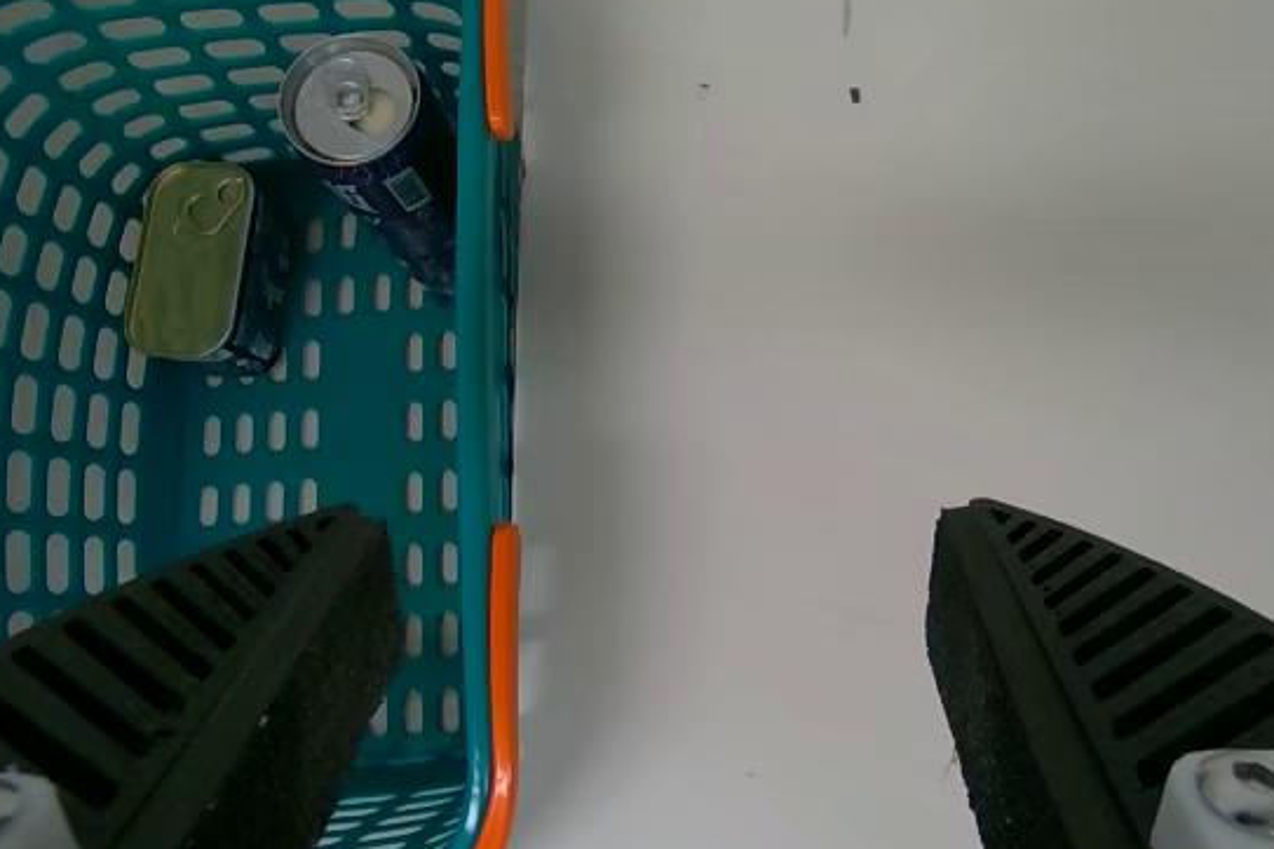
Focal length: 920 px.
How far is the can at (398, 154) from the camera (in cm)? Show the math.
Real span ≈ 5.2 cm
Edges: (345, 201), (444, 115)
Apparent span = √((444 - 345)² + (201 - 115)²) = 131 px
Depth = focal length × real span / apparent span = 920 × 5.2 / 131 = 36.5 cm
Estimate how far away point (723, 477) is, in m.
0.325
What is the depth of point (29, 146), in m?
0.402
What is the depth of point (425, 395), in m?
0.478
